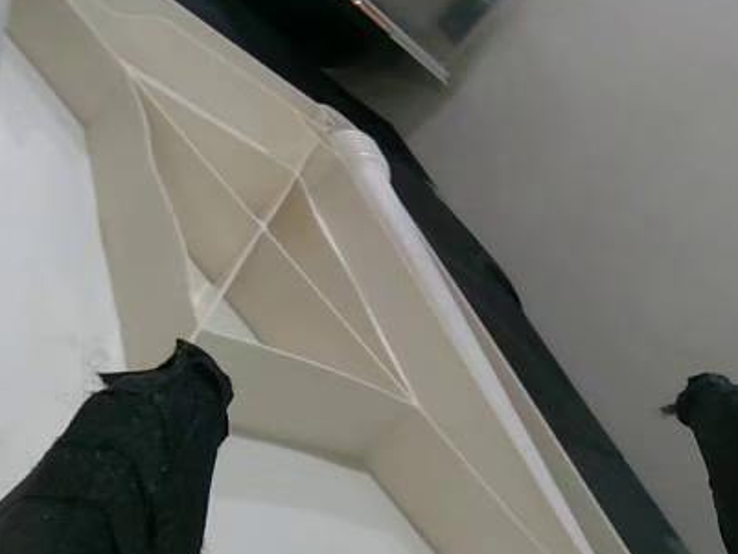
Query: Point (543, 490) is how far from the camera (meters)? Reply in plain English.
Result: In this image, the depth of point (543, 490) is roughly 0.289m.
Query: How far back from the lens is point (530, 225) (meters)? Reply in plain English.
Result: The depth of point (530, 225) is 0.806m.
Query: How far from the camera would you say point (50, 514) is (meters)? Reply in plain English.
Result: Point (50, 514) appears at a camera distance of 0.064m.
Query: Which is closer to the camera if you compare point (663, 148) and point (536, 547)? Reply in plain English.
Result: Of point (536, 547) and point (663, 148), the one nearer the lens is point (536, 547).
